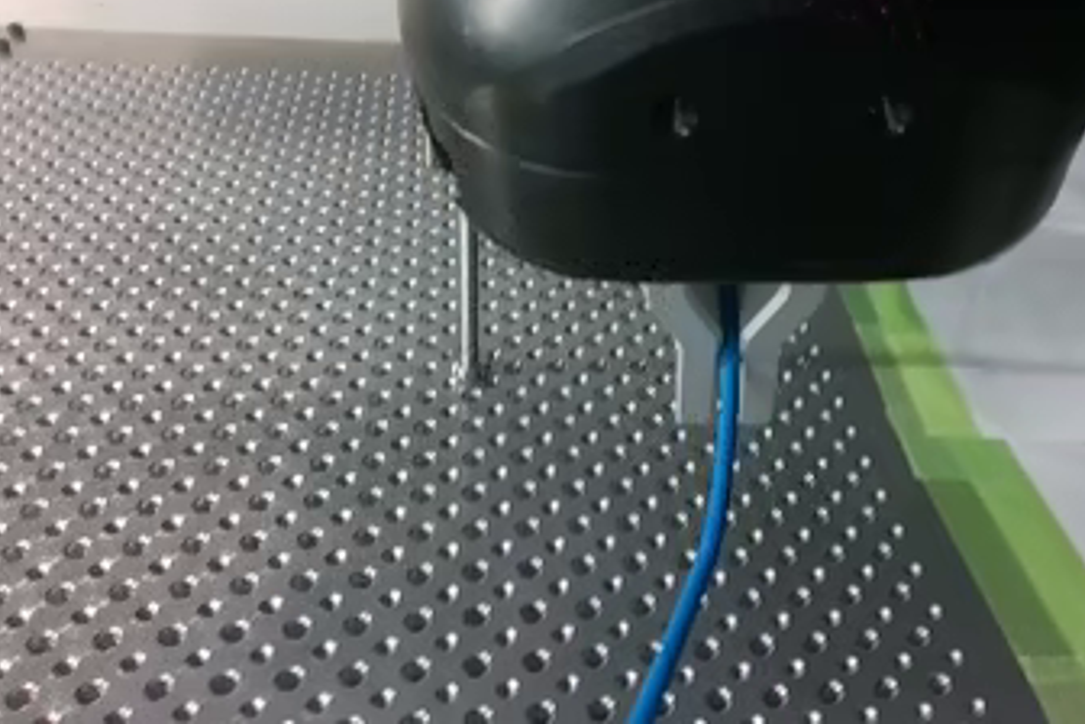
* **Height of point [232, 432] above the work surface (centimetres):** 0.0
